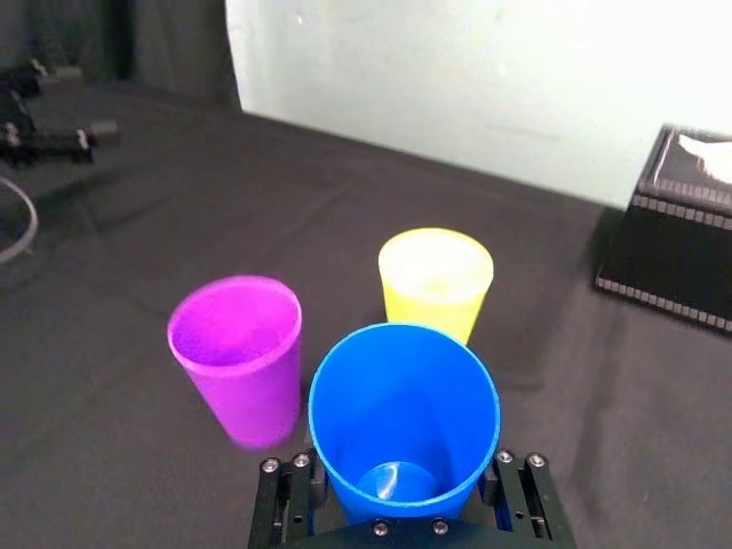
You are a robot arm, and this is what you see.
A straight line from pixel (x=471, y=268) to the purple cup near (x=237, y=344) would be 14.4 centimetres long.
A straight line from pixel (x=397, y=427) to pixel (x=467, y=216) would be 29.6 centimetres long.
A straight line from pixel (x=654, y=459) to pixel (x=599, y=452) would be 3.0 centimetres long.
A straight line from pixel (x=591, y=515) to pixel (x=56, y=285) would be 41.3 centimetres long.
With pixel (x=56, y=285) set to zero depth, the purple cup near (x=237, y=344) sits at -10.4 centimetres.
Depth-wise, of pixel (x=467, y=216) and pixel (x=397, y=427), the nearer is pixel (x=397, y=427).
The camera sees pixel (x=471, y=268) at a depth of 26.6 centimetres.
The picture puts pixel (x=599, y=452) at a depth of 25.4 centimetres.
